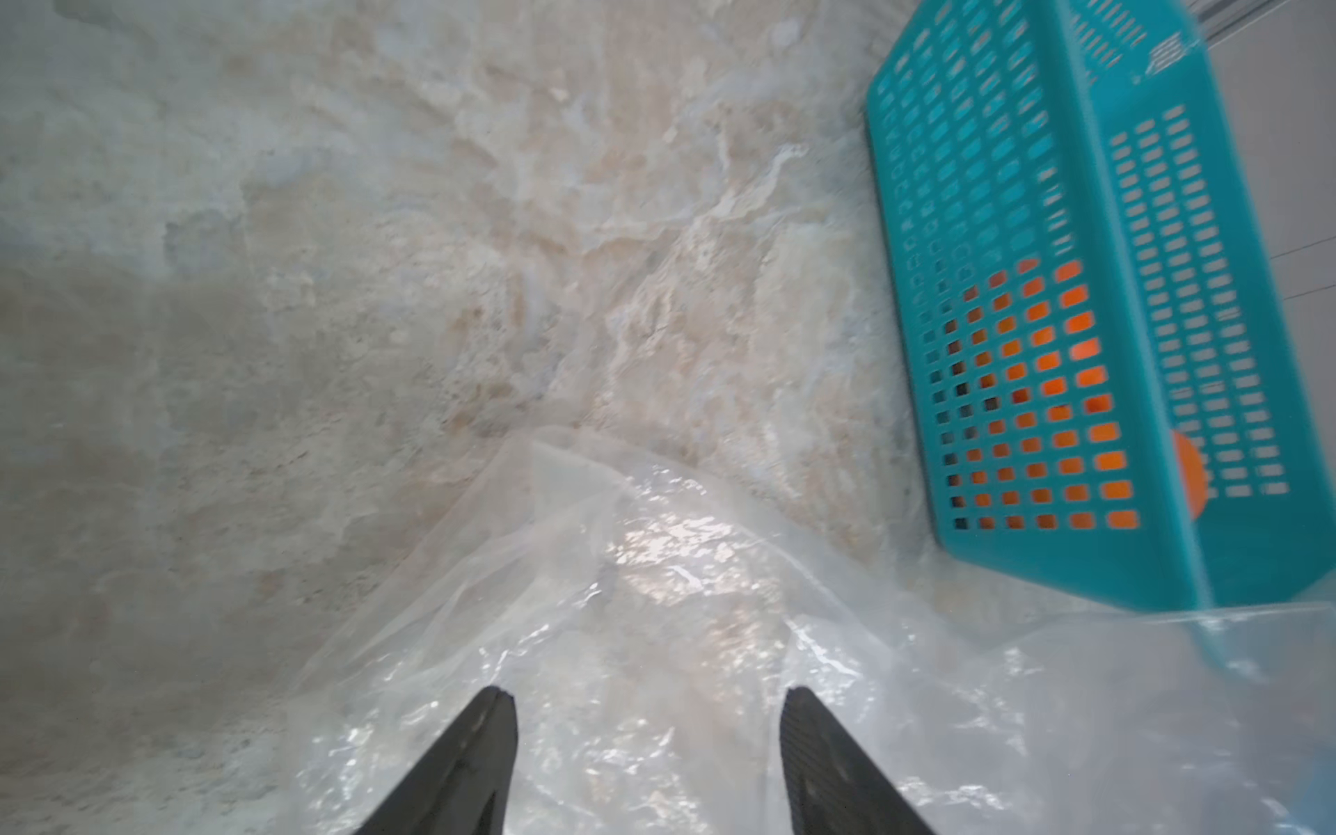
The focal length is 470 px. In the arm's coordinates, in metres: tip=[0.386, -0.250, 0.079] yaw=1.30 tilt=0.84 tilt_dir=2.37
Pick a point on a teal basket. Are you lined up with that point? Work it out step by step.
Teal basket: pixel (1092, 325)
Going straight down, the gripper lands at: (553, 640)
Error right in the image ~ 0.177 m
Error up in the image ~ 0.106 m
Image right, in the arm's axes = (cos(yaw), sin(yaw)) = (cos(1.30), sin(1.30)) = (0.267, 0.964)
Image up, in the arm's axes = (-sin(yaw), cos(yaw)) = (-0.964, 0.267)
Move = error right * image right + error up * image up = 0.177 * (0.267, 0.964) + 0.106 * (-0.964, 0.267) = (-0.055, 0.199) m
New position = tip + move = (0.386, -0.250) + (-0.055, 0.199) = (0.331, -0.051) m
Length of the move = sqrt((-0.055)**2 + 0.199**2) = 0.206 m
Lined up (within 0.02 m)? 0.206 >= 0.02, so no
